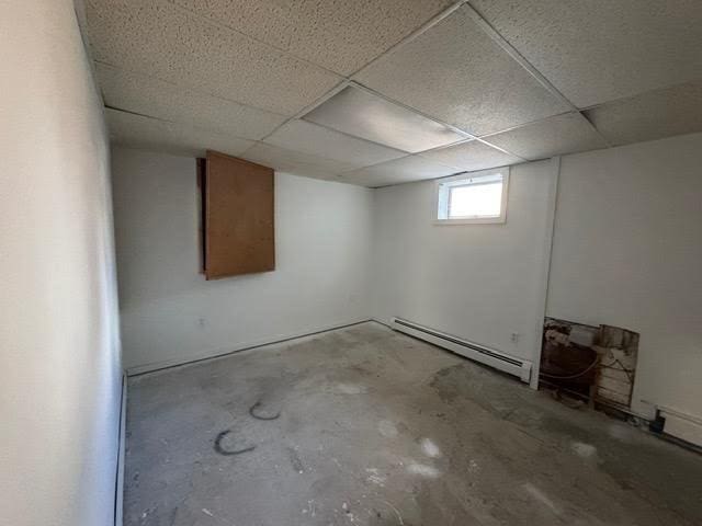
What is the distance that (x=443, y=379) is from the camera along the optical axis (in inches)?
113

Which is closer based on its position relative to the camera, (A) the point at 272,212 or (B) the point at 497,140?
(B) the point at 497,140

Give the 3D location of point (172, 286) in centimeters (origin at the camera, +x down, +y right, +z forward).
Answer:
(25, -187, 294)

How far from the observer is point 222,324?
3289mm

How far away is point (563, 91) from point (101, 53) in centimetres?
226

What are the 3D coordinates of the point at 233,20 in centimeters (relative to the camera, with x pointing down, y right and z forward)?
(-92, -45, 106)

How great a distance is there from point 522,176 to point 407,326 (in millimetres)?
2370

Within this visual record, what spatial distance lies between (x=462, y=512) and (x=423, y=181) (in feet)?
11.2

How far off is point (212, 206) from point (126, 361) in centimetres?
173

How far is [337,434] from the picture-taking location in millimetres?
2059

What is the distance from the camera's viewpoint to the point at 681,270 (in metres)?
2.05

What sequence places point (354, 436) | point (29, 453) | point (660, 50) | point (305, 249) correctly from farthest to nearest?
point (305, 249), point (354, 436), point (660, 50), point (29, 453)

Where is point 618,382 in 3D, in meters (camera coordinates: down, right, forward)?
(1.00, 2.22, 2.32)

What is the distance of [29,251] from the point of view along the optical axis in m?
0.49

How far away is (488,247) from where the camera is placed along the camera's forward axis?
3184 millimetres

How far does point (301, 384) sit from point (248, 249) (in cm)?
156

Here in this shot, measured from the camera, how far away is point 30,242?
1.63ft

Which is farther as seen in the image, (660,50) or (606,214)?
(606,214)

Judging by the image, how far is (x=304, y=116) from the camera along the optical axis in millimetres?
1882

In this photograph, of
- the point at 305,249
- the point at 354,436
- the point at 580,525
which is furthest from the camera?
the point at 305,249

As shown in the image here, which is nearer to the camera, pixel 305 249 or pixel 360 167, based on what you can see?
pixel 360 167

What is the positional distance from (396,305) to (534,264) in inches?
78.5

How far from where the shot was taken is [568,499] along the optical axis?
62.4 inches
